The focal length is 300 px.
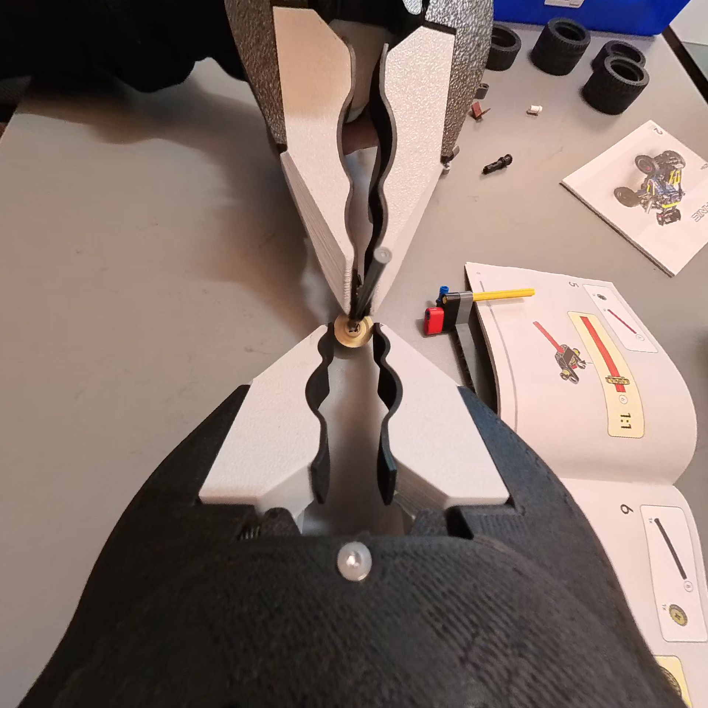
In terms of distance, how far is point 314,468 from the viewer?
0.07 meters

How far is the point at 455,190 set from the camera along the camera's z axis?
21.5cm

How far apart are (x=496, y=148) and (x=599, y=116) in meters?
0.12

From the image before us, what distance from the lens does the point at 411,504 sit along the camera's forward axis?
0.235ft

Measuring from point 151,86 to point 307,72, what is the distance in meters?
0.17

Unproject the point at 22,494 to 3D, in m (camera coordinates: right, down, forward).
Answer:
(-0.138, 0.059, 0.124)

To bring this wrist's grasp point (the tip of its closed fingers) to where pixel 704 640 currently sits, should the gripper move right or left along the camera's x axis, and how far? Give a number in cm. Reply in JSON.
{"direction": "right", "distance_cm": 15.8}

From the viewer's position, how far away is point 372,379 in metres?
0.16

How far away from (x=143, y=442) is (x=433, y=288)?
0.17 metres

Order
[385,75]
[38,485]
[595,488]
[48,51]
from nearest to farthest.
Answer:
[385,75] → [38,485] → [595,488] → [48,51]

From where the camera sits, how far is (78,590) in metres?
0.12

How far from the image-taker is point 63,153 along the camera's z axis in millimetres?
185

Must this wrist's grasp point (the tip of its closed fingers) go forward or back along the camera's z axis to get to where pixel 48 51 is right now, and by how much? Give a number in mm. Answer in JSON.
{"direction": "forward", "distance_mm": 23}

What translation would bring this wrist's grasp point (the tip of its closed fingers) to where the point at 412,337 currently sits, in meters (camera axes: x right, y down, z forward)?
(0.034, 0.005, 0.018)

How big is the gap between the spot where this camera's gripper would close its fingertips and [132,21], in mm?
204

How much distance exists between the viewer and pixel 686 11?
36.1cm

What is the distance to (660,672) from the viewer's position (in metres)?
0.04

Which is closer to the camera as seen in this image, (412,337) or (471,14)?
(471,14)

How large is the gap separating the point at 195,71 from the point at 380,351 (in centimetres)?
26.9

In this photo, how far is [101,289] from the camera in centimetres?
15.8

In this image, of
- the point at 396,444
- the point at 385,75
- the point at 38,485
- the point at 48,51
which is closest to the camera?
the point at 396,444

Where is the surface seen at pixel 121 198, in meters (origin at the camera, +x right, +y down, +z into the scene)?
(-0.140, -0.093, 0.178)

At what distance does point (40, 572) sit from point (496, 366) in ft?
0.69

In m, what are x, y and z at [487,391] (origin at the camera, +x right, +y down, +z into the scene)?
(0.071, 0.020, 0.159)

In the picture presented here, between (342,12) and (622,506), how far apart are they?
0.25 meters

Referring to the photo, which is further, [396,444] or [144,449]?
[144,449]

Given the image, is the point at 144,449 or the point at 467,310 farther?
the point at 467,310
